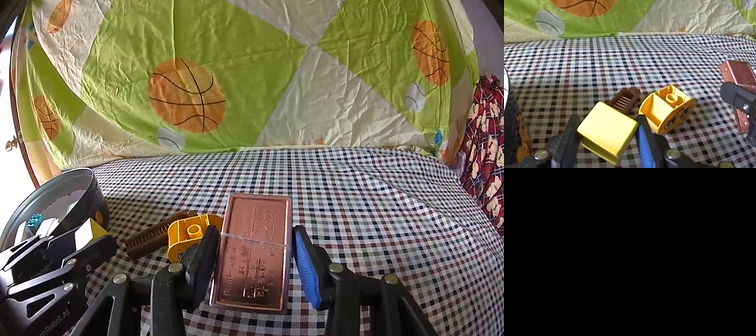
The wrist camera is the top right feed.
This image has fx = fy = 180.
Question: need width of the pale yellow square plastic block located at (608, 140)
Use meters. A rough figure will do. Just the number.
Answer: 0.03

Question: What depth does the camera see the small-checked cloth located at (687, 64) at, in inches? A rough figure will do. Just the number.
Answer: 13

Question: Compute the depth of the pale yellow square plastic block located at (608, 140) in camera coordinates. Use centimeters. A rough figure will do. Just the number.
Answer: 10

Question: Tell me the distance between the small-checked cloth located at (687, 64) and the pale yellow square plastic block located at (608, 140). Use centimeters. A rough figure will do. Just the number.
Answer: 28

